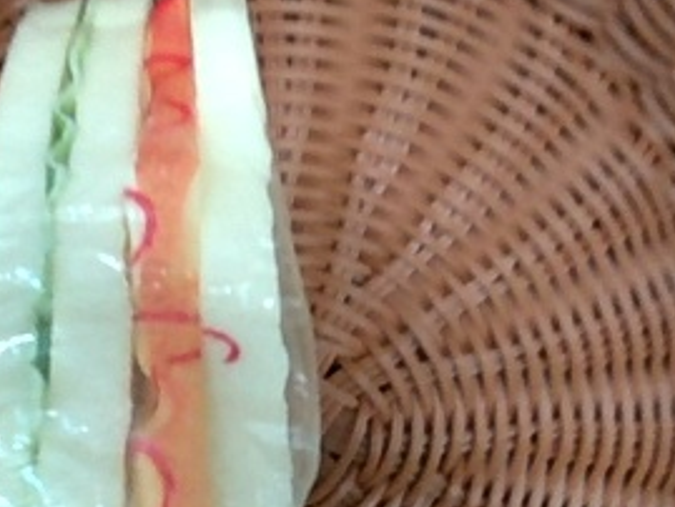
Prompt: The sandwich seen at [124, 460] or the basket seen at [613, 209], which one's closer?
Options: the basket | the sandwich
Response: the sandwich

